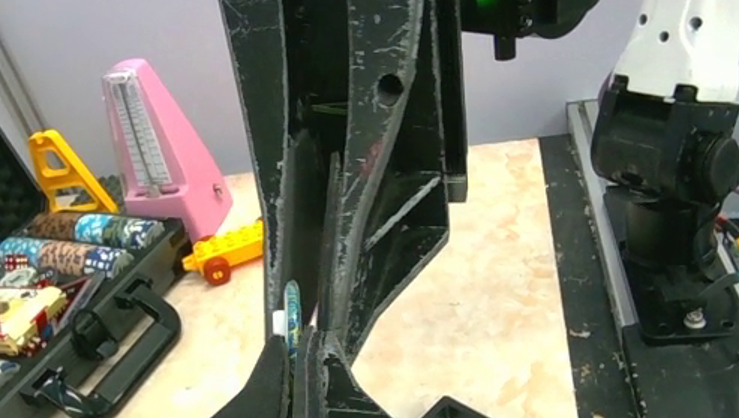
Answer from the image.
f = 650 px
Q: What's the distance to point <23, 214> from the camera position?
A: It's roughly 0.720 metres from the lens.
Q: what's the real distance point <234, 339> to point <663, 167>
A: ~0.364 metres
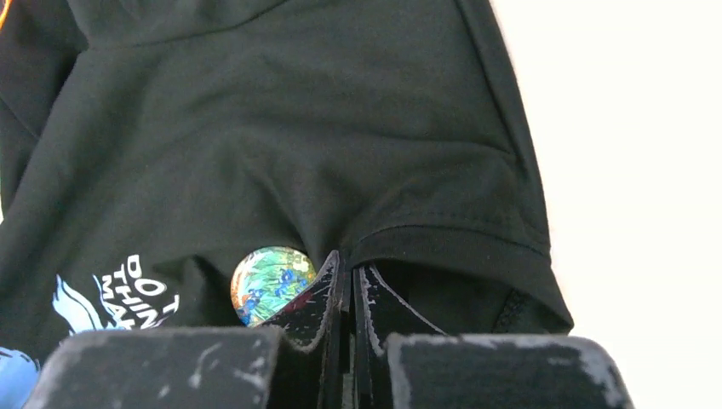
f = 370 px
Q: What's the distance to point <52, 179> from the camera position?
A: It's roughly 0.196 metres from the lens.
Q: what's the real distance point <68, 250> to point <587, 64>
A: ~0.262 metres
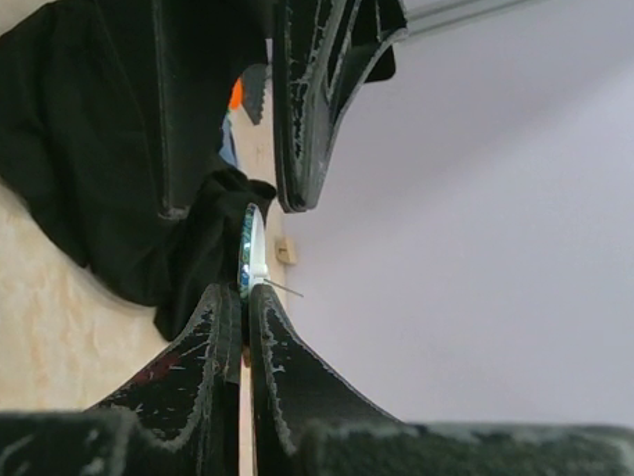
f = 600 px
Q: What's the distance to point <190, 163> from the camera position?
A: It's roughly 0.169 metres from the lens.
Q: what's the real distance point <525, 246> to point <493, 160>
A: ~0.123 metres
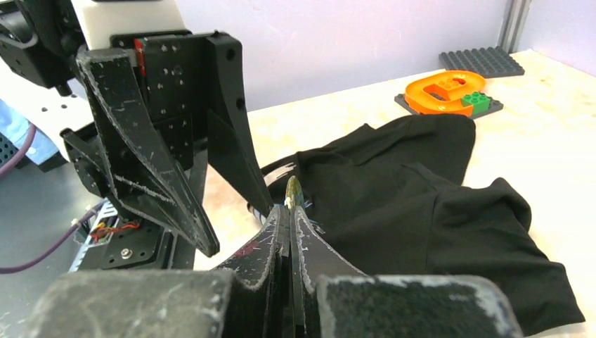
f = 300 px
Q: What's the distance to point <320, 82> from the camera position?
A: It's roughly 0.698 metres from the lens.
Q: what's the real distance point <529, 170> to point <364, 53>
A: ~0.411 metres
